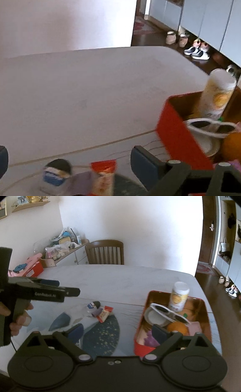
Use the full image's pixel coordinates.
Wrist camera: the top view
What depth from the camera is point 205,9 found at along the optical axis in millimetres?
2224

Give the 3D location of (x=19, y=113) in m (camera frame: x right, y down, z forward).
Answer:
(-0.170, 0.027, 0.365)

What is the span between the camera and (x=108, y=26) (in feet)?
4.33

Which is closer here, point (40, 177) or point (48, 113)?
point (40, 177)

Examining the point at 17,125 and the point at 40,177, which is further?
the point at 17,125

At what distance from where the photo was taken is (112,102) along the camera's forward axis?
1.405 ft

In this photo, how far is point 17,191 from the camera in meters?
0.26

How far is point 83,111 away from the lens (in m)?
0.40

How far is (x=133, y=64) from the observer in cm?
55.1

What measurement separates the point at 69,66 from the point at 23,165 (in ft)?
0.89

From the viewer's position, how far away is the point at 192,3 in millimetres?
2358

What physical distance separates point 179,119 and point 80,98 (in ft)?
0.62

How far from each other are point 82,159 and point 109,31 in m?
1.13

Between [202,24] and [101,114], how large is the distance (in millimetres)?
2298

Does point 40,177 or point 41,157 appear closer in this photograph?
point 40,177

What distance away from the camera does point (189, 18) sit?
8.094 feet

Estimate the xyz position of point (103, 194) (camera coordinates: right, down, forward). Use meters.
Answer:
(-0.017, 0.120, 0.273)
